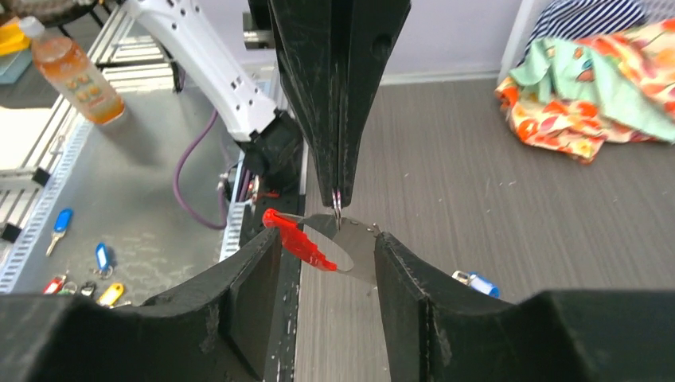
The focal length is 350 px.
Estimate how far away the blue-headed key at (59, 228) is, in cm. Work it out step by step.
Actual size ≈ 7.4 cm
Edge pixels: (52, 250), (67, 209)
Size in the image = √((67 − 52)² + (250 − 209)²) = 44 px
Distance = focal length × actual size / size in the image = 350 × 7.4 / 44 = 58.9 cm
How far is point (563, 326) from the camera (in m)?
0.033
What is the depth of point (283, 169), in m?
0.528
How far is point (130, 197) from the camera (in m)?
0.610
